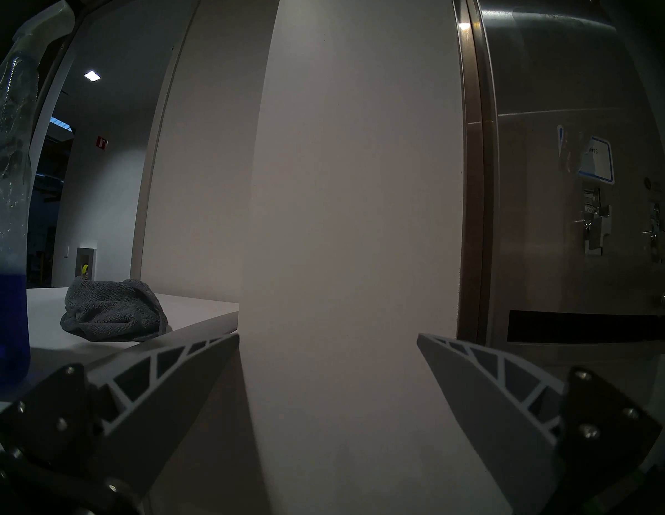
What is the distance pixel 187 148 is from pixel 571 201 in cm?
82.0

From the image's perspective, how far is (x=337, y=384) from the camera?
0.325m

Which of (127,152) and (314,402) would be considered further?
(127,152)

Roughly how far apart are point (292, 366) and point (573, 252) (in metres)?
0.352

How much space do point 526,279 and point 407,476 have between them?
10.84 inches

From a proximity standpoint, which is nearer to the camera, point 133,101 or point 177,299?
point 177,299

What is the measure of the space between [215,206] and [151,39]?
213.6cm

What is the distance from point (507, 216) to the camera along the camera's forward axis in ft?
0.882

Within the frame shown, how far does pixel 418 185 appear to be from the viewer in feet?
1.091

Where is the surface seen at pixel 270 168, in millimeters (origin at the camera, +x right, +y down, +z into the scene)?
(-84, -121, 361)

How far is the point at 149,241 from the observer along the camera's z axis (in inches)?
27.07

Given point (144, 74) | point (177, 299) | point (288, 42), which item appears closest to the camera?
point (288, 42)

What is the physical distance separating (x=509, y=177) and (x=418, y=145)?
117mm

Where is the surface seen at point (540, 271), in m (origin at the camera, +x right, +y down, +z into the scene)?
(0.218, 0.014, 0.261)

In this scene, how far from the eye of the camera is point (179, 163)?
69.2cm

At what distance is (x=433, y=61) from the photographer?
13.48 inches

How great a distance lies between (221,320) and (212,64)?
0.760m

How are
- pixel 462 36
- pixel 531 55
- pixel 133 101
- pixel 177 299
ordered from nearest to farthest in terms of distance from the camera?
pixel 531 55
pixel 462 36
pixel 177 299
pixel 133 101

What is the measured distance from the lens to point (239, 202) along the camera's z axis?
2.157 feet

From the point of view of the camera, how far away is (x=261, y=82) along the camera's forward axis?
672 millimetres

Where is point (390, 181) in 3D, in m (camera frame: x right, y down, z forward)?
(0.073, -0.096, 0.337)

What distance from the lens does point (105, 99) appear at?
228.2cm

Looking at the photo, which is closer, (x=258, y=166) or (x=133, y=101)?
(x=258, y=166)
